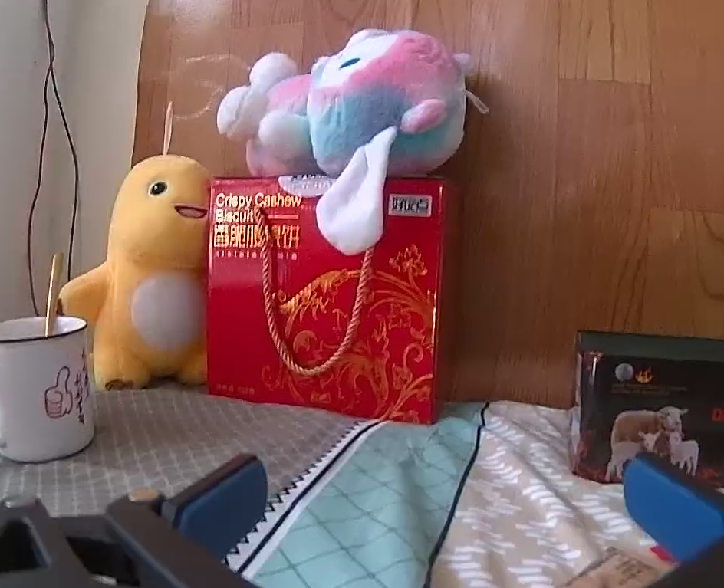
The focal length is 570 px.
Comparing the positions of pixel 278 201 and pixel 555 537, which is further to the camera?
pixel 278 201

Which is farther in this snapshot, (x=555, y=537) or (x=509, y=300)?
(x=509, y=300)

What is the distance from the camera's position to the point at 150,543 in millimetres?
78

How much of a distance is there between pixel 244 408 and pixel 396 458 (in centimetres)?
15.6

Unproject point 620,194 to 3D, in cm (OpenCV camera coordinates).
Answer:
(23.0, -9.3, 47.5)

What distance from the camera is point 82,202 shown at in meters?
0.683

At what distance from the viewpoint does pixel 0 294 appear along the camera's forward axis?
0.625 meters

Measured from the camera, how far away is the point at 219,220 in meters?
0.483

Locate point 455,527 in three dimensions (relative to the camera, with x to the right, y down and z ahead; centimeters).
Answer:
(4.5, 11.7, 26.7)

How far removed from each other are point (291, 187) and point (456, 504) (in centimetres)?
28.3

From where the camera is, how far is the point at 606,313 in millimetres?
498

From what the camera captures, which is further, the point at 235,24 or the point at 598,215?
the point at 235,24

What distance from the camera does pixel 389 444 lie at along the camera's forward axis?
1.230 ft

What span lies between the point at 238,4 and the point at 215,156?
177mm

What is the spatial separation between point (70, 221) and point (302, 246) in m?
0.418

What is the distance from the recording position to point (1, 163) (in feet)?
1.973

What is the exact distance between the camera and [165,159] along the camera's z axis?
1.652ft

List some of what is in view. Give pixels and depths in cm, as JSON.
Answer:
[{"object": "white mug", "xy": [32, 385], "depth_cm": 32.2}, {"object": "brown packet", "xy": [600, 584], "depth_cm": 17.9}, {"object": "black open-topped tin", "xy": [716, 409], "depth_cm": 29.0}, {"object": "yellow plush", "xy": [153, 277], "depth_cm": 48.6}, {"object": "pastel plush", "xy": [355, 106], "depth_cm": 40.3}, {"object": "red gift box", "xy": [327, 297], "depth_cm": 45.9}]
